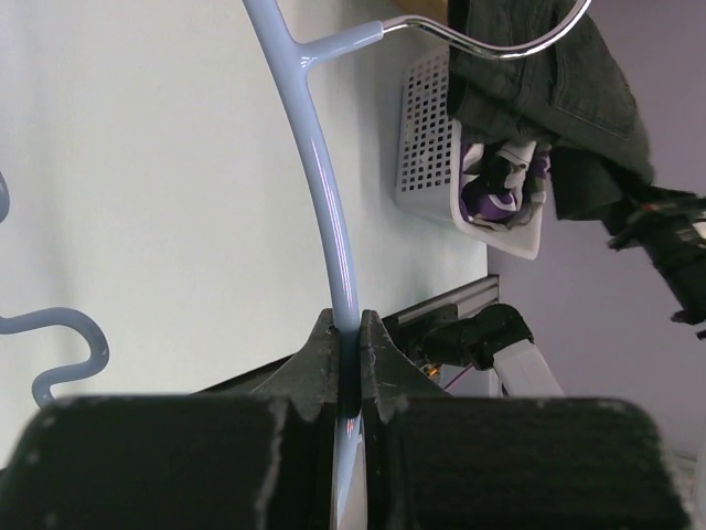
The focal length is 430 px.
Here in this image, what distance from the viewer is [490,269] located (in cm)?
88.2

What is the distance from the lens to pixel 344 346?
0.110 meters

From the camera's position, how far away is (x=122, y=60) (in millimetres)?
293

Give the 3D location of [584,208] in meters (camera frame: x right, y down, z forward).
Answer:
(0.273, -0.072, 0.514)

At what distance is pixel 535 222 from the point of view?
74.7 centimetres

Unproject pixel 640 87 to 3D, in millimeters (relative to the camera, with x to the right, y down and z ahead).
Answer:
(458, -291, 689)

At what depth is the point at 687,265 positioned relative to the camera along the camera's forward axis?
0.488 meters

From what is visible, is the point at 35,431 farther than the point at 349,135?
No

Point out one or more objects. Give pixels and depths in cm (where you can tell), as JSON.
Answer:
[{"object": "metal hook", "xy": [496, 52]}, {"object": "basket", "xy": [441, 145], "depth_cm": 49.4}]

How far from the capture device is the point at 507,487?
0.099 ft

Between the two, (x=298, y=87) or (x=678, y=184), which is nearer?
(x=298, y=87)

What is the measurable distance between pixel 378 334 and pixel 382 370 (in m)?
0.027

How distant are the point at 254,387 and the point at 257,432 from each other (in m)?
0.377

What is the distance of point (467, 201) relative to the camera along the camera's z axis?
1.663 feet

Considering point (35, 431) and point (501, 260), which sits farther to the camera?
point (501, 260)

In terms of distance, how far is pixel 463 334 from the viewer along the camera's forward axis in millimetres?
561

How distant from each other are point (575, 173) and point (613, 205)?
0.263 ft

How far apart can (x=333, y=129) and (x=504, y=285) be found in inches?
21.76
